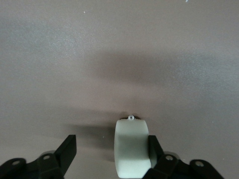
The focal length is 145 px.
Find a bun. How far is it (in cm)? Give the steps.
Position in the image: (130, 147)
Edge pixels: (114, 148), (148, 145)
Size in pixels = sqrt((148 - 114)**2 + (148 - 145)**2) = 34 px
Actual size ~ 3.2 cm
Depth = focal length * actual size / size in pixels = 145 * 3.2 / 34 = 13.6 cm
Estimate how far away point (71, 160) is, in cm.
14.2
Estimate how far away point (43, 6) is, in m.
0.14
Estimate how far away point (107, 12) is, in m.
0.14
